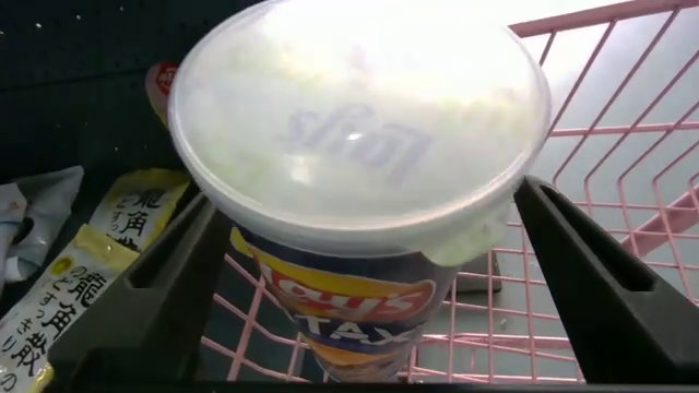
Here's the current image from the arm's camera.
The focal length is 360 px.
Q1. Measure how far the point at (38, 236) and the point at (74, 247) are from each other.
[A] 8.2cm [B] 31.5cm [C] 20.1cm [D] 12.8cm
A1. [A]

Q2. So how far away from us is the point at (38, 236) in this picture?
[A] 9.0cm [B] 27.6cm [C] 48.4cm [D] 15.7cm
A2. [C]

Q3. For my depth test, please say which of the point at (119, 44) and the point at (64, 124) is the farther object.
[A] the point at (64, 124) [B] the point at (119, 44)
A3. [A]

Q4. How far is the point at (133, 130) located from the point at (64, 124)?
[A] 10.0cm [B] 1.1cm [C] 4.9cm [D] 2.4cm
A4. [A]

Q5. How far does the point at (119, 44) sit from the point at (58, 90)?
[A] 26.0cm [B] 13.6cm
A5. [B]

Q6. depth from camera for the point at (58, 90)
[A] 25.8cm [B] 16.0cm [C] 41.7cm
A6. [C]

